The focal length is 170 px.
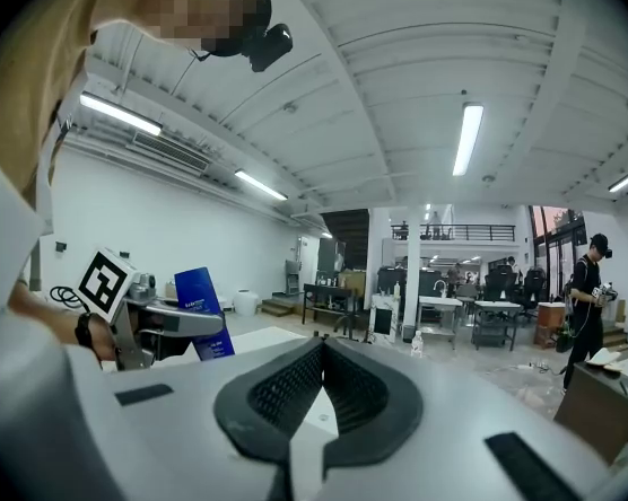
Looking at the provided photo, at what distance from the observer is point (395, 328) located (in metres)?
2.381

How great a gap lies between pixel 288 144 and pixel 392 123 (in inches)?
55.08

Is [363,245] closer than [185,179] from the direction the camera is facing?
No

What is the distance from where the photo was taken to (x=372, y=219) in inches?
144.48

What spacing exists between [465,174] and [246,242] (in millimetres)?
4717

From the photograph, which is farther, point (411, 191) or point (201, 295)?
point (411, 191)

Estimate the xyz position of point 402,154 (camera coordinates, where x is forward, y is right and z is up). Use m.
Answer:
(2.064, 1.226, 1.377)

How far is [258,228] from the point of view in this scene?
4.437 meters

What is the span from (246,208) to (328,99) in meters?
3.286

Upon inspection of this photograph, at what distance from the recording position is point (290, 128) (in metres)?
1.908

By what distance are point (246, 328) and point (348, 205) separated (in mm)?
3224

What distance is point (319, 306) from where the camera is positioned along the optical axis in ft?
11.749

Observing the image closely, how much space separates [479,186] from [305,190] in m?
3.239

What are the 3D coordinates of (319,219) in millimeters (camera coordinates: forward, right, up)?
(5384, 156, 988)

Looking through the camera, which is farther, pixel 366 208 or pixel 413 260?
pixel 366 208

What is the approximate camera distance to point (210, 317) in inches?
7.74

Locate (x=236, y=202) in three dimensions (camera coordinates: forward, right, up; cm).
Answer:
(359.8, -171.7, 106.8)

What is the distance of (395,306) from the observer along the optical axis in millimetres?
2442

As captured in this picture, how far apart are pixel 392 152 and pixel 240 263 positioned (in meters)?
3.841

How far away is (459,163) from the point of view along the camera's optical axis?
4.971 feet

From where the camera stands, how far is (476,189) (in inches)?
90.82

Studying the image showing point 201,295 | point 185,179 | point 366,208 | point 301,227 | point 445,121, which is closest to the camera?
point 201,295

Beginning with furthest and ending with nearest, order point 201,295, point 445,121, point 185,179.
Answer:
1. point 185,179
2. point 445,121
3. point 201,295
